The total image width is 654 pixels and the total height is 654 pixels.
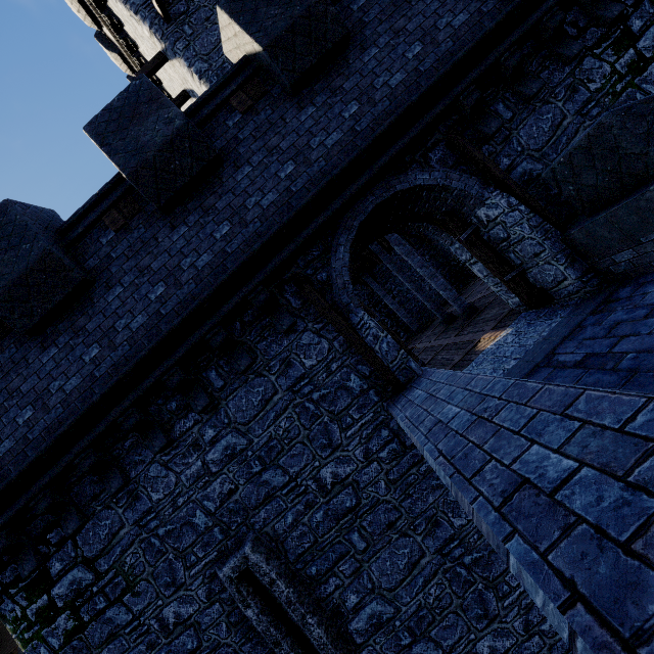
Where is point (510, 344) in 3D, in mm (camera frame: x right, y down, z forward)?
(3611, 352, 6438)

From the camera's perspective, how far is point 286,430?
5.63m

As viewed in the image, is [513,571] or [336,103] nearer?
[513,571]

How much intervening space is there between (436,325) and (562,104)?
40.9 ft

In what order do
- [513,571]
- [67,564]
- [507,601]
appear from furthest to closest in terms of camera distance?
[67,564] > [507,601] > [513,571]

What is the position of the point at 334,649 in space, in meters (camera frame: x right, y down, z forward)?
(0.12, 4.99, 5.06)

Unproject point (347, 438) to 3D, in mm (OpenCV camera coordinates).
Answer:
(355, 1898, 5547)

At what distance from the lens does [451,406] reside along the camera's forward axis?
3.16m

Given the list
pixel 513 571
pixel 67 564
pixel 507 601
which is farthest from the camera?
pixel 67 564

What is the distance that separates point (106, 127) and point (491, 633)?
10.1 metres

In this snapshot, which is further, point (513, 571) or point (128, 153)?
point (128, 153)

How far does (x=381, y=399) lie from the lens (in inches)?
219

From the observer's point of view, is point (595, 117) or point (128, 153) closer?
point (128, 153)

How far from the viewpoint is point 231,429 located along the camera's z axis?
5.69 m

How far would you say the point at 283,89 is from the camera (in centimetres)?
570

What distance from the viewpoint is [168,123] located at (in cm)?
521

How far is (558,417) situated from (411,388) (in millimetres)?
3339

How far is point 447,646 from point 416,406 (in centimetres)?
426

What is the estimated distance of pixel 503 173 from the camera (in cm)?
564

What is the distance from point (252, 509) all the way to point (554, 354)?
540 cm

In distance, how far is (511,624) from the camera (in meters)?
5.12

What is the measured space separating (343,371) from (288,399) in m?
1.07

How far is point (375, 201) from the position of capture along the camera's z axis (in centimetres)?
581
